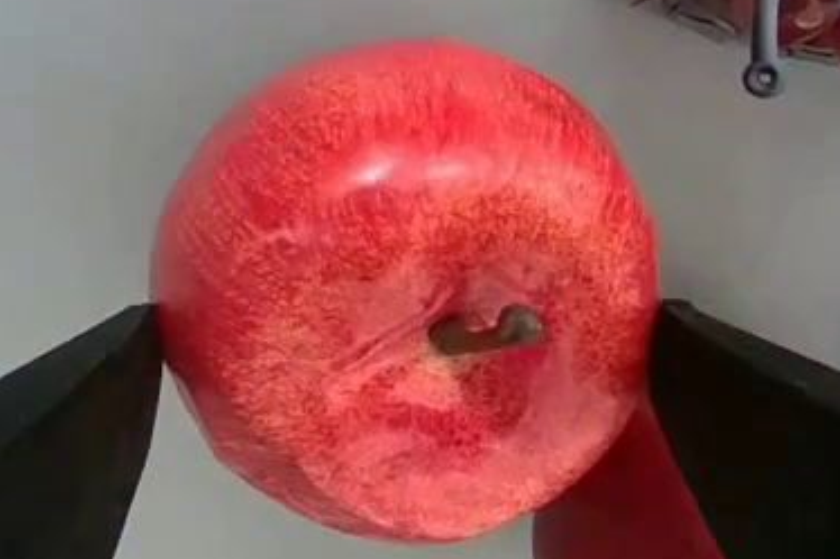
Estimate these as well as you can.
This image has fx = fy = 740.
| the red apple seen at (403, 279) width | 6.5 cm |
